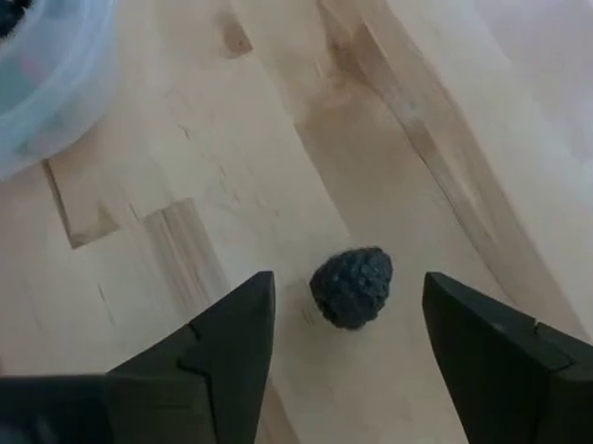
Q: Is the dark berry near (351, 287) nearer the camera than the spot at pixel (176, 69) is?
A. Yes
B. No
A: A. Yes
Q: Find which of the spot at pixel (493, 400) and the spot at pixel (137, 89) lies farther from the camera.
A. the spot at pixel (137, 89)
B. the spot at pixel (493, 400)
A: A. the spot at pixel (137, 89)
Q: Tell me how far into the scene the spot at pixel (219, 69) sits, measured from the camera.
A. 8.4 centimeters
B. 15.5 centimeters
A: B. 15.5 centimeters
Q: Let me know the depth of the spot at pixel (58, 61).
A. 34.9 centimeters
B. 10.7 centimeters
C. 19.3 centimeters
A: B. 10.7 centimeters
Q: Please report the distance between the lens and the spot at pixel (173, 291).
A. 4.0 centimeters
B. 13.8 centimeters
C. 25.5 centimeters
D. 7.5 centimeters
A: B. 13.8 centimeters
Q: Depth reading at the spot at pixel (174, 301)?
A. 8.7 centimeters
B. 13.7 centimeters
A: B. 13.7 centimeters
